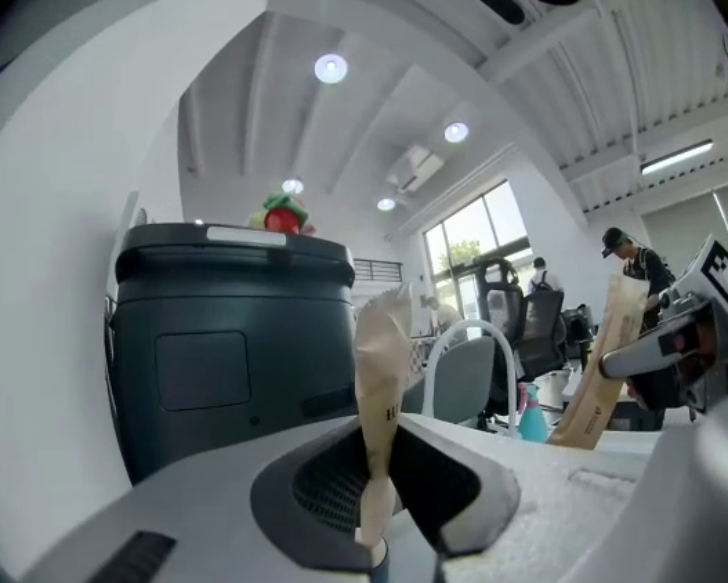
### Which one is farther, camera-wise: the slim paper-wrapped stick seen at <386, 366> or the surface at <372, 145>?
The surface at <372, 145> lies farther out.

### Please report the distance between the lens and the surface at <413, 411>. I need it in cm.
Close to 58.1 centimetres.

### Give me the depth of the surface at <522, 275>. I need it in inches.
166.0 inches or so.

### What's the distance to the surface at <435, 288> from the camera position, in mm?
Roughly 6577 millimetres from the viewpoint.

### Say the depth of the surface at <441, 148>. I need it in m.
About 4.731 metres from the camera.

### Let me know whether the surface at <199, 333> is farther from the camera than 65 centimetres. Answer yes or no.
no

